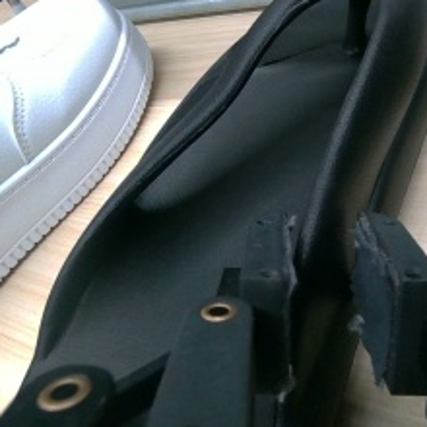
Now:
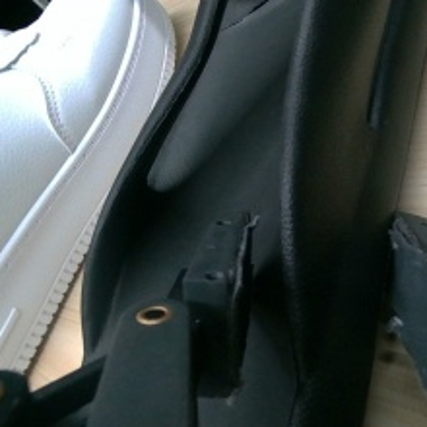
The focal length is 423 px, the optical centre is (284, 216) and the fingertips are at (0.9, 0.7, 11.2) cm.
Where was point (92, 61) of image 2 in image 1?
[70, 78]
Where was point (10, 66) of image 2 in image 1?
out of view
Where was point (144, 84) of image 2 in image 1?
[115, 112]
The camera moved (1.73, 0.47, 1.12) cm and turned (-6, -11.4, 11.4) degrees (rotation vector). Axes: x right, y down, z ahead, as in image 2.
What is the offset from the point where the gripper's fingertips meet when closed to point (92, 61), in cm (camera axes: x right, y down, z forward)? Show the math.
Same point in image 1: (70, 78)
Lens distortion: small
With the camera's turn undone = (70, 78) rotated by (6, 11.4, -11.4) degrees = (136, 77)
Disparity in x = 136 - 92 = 44 px
Pixels from centre = 136 - 284 = -148 px
Depth = (focal length * move right - pixels from centre * move ahead) / disparity = (423 * 1.73 - (-148) * 1.12) / 44 = (731.79 - (-165.76)) / 44 = 897.55 / 44 = 20.4 cm
Right of the camera ≈ -9.4 cm
Down from the camera ≈ -7.6 cm
Offset = (right, down, depth) - fingertips = (-9.4, -7.6, 20.4) - (0.9, 0.7, 11.2) = (-10.3, -8.3, 9.2) cm
Would the fingertips close on that exact spot? no
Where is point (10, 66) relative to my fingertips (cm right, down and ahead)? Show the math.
Same point in image 1: out of view, so can't triangulate
Estimated depth ≈ 19.1 cm
Right of the camera = (x - centre x) * depth / focal length = (10 - 284) * 19.1 / 423 = -12.4 cm
Down from the camera = (y - centre y) * depth / focal length = (66 - 216) * 19.1 / 423 = -6.8 cm
Offset = (right, down, depth) - fingertips = (-12.4, -6.8, 19.1) - (0.9, 0.7, 11.2) = (-13.3, -7.5, 7.9) cm
Would the fingertips close on that exact spot? no
